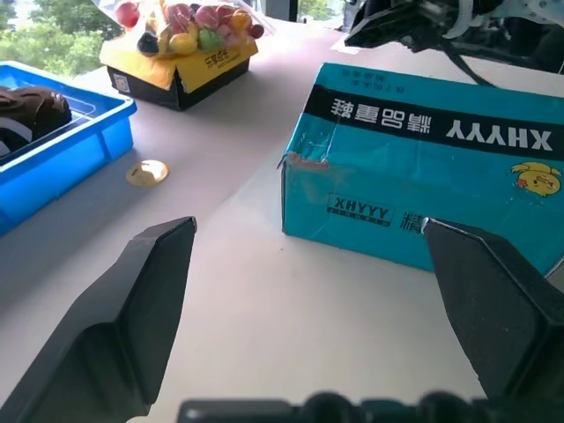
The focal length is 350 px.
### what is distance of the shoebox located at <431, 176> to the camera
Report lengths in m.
0.242 metres

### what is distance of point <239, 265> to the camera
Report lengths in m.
0.289 metres

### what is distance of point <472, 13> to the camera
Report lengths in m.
0.294 metres

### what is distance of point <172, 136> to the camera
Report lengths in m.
0.418 metres

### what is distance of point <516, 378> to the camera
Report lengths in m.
0.065 metres

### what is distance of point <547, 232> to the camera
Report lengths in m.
0.235 metres

